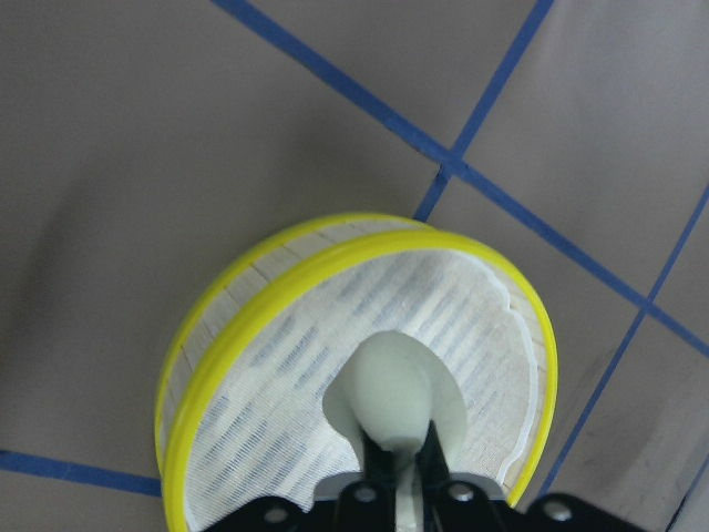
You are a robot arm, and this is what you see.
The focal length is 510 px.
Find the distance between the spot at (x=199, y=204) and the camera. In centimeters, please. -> 24.9 centimeters.
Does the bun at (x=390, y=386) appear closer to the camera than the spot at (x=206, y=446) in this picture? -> Yes.
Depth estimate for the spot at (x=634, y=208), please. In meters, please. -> 0.389 meters.
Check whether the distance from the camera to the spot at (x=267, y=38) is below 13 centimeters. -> No.
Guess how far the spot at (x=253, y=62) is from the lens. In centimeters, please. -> 24.3 centimeters.
